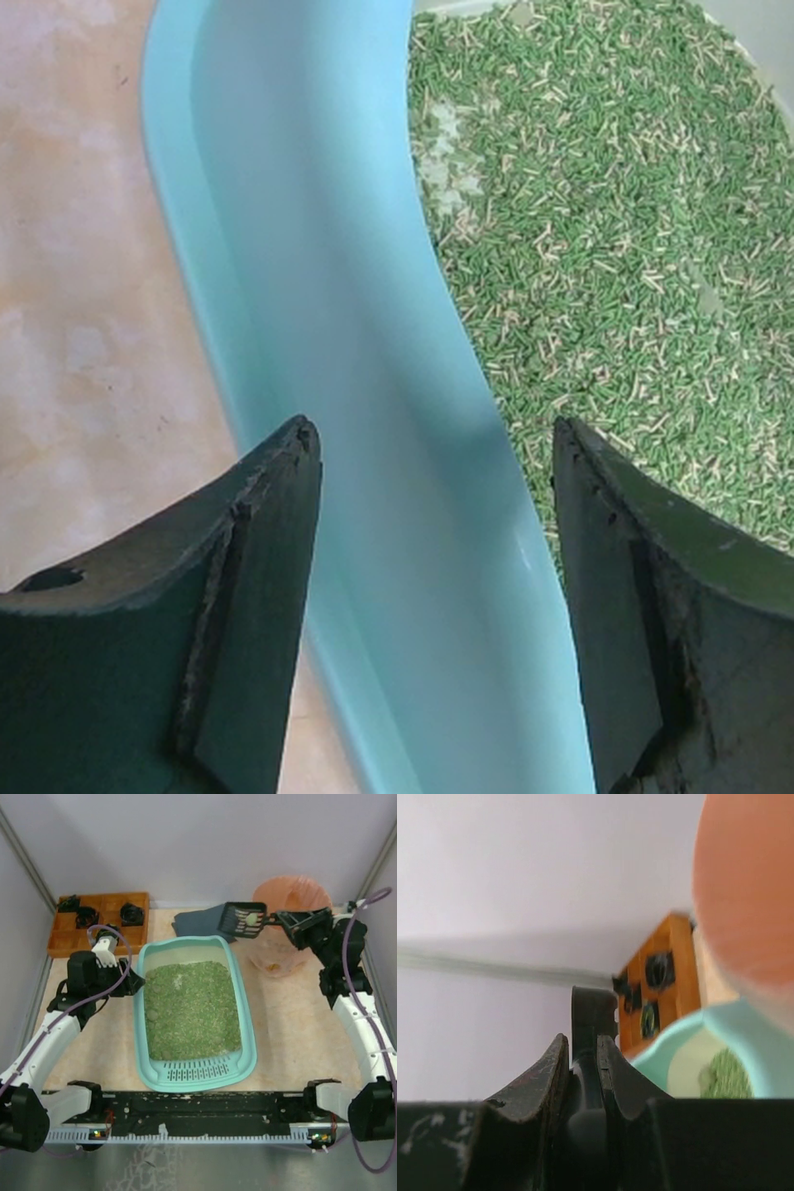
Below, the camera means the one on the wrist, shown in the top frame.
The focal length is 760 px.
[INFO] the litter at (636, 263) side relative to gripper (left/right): Right.
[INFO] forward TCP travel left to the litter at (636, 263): 16 centimeters.
